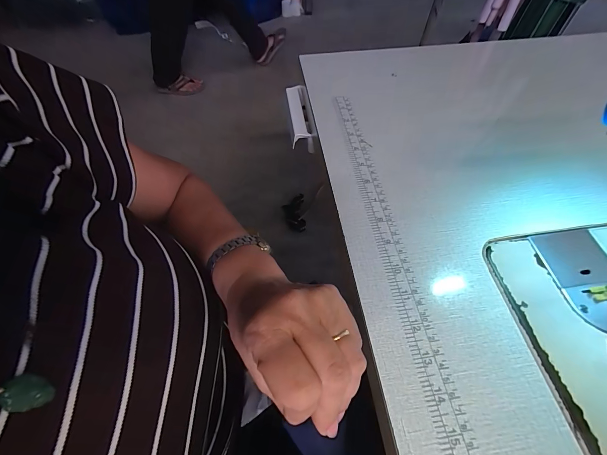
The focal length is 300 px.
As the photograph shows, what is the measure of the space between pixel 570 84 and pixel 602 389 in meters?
0.566

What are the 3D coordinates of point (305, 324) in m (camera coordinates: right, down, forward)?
(0.001, 0.050, 0.151)

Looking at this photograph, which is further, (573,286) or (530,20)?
(530,20)

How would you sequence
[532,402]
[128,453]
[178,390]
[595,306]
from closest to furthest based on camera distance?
[128,453], [178,390], [532,402], [595,306]

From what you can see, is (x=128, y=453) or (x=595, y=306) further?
(x=595, y=306)

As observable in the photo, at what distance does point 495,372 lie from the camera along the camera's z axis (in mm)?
227

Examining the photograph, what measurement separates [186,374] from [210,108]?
68.41 inches

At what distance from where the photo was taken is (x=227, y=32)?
6.592 feet

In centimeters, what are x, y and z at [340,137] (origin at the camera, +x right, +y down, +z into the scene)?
(4.6, -11.3, 37.0)

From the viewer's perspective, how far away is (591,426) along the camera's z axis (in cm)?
20.9

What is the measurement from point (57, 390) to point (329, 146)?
321 mm

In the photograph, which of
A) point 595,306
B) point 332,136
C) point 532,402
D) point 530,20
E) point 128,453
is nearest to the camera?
point 128,453

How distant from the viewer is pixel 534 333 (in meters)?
0.242

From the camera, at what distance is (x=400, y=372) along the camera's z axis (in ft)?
0.744

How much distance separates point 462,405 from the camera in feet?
0.707

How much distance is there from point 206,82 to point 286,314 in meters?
1.854

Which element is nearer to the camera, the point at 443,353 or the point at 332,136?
the point at 443,353

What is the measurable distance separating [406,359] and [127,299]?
204 millimetres

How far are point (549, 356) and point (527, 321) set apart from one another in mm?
28

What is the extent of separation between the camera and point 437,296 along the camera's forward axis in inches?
10.16

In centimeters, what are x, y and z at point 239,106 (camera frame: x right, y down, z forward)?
(-36.6, -69.2, 170.0)

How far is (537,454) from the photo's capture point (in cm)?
20.0

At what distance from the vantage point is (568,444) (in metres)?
0.204
